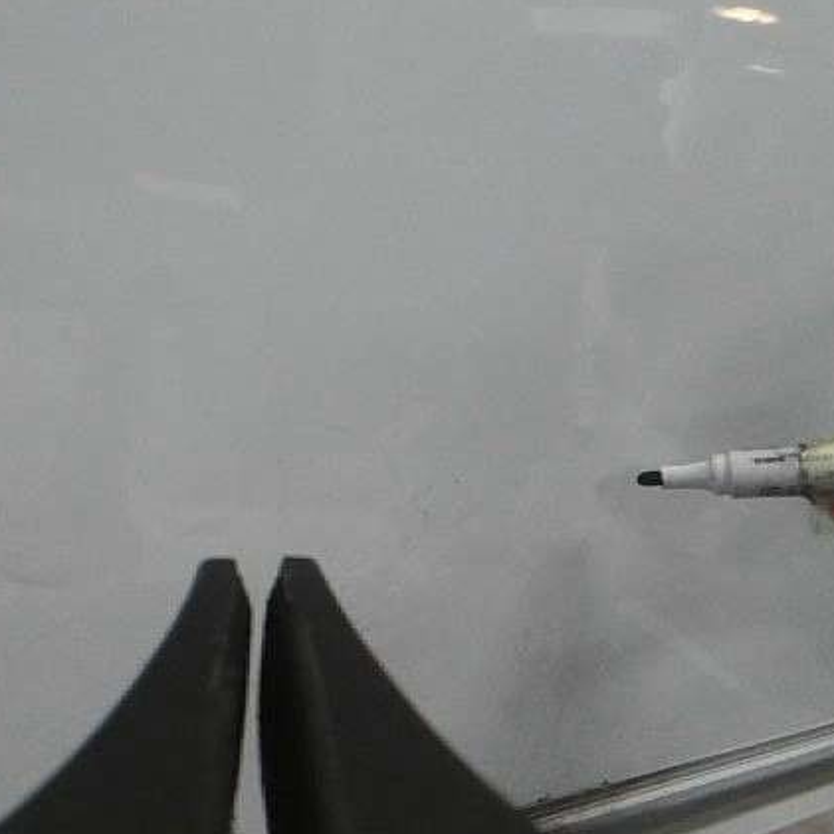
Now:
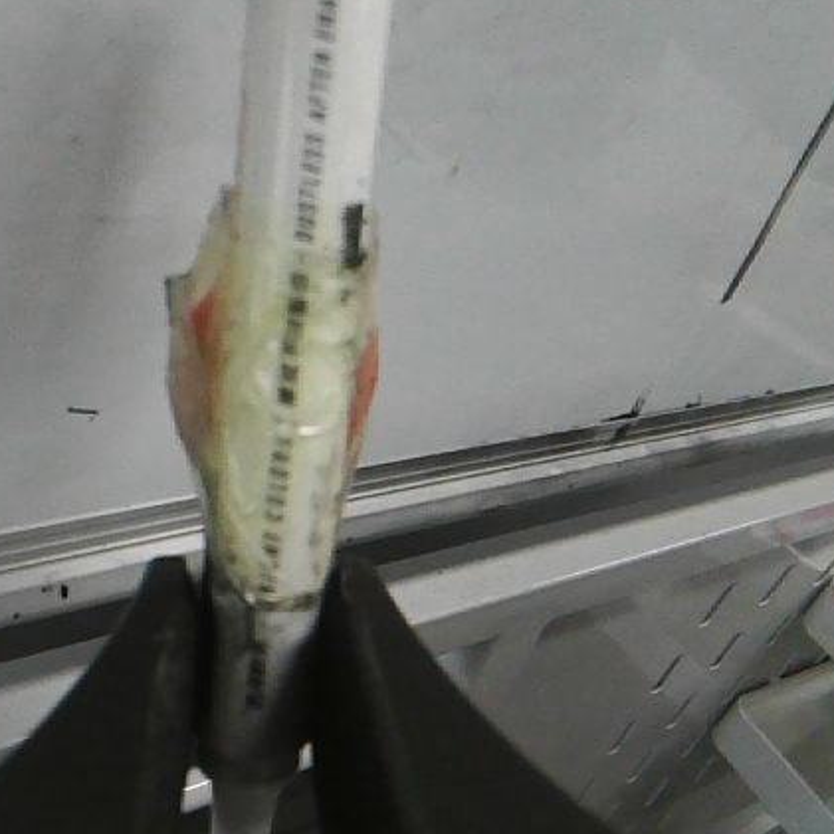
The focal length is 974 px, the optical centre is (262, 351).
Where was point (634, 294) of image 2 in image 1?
[476, 739]
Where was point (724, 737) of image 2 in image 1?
out of view
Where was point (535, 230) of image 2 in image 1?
hidden
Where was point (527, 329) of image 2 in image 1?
hidden
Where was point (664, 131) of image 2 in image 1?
[468, 649]
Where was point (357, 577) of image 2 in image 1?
on the gripper
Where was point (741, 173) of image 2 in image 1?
[531, 660]
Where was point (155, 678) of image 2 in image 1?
on the gripper
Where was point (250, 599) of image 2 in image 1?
out of view
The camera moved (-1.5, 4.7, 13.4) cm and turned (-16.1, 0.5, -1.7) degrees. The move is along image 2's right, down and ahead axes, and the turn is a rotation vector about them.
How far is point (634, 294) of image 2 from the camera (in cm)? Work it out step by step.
Match in image 1: (476, 739)
Lens distortion: small
Corrected for the turn = (476, 739) rotated by (16.1, -0.5, 1.7) degrees = (446, 452)
Disparity in x = 446 - 634 = -188 px
Pixels from centre = 446 - 262 = 184 px
Depth = (focal length * move right - pixels from centre * move ahead) / disparity = (974 * (-1.5) - 184 * 13.4) / (-188) = (-1461 - 2465.6) / (-188) = -3926.6 / (-188) = 20.9 cm
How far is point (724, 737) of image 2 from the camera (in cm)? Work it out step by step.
Match in image 1: out of view, so can't triangulate
Depth by eye ~ 48.3 cm
